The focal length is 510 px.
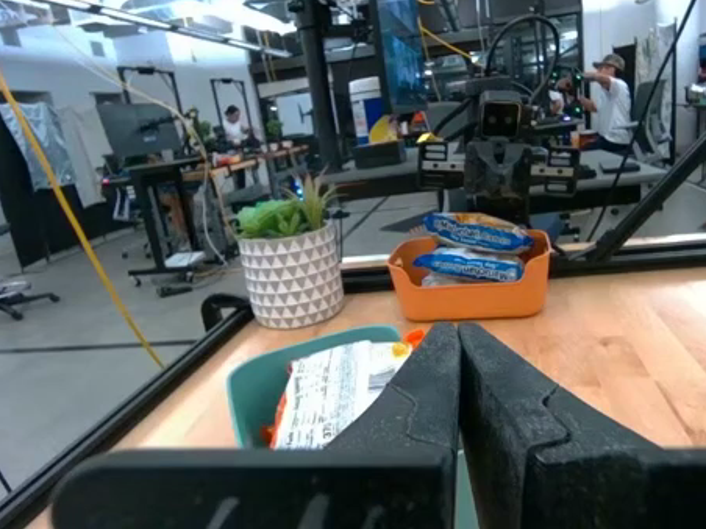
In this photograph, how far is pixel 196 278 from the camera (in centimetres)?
460.2

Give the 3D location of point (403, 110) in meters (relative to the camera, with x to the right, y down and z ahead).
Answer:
(0.121, -0.361, 1.177)

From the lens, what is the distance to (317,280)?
2.298ft

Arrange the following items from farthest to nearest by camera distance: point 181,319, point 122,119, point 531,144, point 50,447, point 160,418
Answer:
point 122,119 → point 181,319 → point 50,447 → point 531,144 → point 160,418

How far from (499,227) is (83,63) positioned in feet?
21.45

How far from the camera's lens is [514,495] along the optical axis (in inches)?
2.58

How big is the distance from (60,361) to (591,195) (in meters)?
3.31

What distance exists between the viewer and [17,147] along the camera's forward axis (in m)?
5.89

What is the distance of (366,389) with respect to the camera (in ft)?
1.19

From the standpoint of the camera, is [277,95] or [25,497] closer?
[25,497]

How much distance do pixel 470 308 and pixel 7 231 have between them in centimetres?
542.5

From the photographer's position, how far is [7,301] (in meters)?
4.54

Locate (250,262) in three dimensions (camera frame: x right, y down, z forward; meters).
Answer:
(-0.135, -0.002, 0.702)

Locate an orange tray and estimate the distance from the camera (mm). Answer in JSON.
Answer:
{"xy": [474, 292], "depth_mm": 611}

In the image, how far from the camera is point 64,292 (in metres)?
5.00

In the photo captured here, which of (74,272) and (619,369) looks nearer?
(619,369)

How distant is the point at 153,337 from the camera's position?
136.70 inches

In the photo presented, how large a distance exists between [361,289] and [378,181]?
0.44 metres
